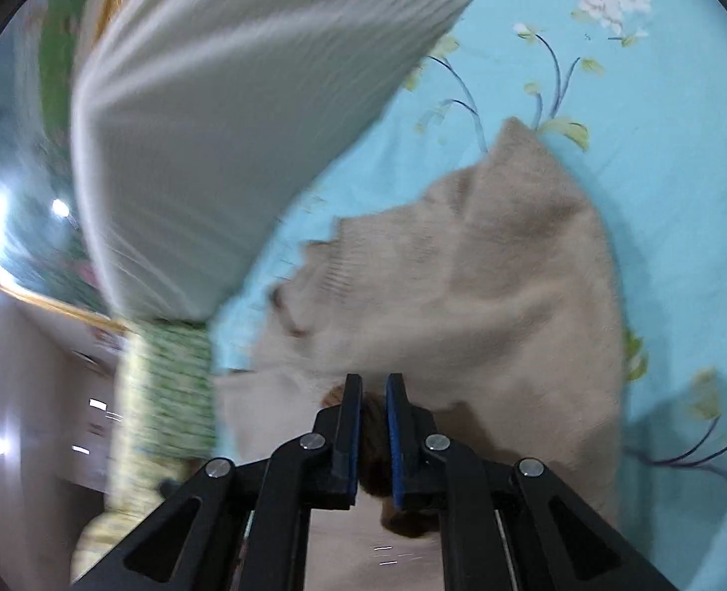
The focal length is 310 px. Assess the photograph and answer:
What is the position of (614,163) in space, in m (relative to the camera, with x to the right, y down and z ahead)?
(0.109, -0.059, 0.092)

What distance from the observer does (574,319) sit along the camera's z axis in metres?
0.095

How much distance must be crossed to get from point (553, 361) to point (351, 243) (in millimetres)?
161

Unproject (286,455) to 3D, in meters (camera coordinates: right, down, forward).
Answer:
(-0.020, 0.040, 0.069)

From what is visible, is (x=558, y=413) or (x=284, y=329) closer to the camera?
(x=558, y=413)

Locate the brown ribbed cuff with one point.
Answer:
[370,424]

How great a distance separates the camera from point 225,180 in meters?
0.319

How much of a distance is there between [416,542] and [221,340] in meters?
0.528

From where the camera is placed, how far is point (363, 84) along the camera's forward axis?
23.4 centimetres

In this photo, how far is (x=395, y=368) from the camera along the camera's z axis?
0.169 meters

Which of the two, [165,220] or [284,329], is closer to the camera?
[284,329]

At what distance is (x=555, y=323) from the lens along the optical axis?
102 millimetres

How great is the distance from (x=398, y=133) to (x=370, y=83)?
0.063 meters

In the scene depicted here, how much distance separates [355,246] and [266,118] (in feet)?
0.565

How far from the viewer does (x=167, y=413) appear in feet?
1.851

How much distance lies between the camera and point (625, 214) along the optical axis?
90 mm

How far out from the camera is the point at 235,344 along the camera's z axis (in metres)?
0.480
